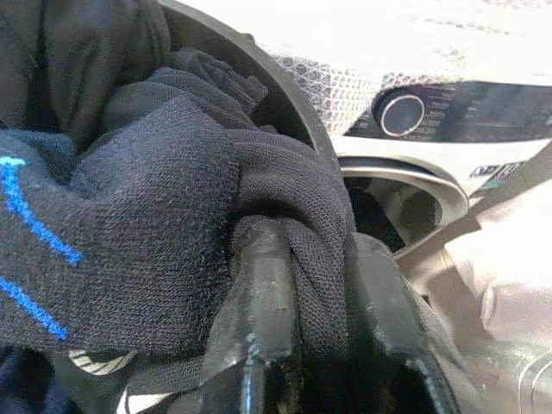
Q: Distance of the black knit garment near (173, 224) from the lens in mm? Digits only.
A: 77
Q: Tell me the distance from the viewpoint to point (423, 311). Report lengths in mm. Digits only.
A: 63
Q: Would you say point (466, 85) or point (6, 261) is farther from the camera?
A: point (466, 85)
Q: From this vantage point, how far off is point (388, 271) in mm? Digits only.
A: 71
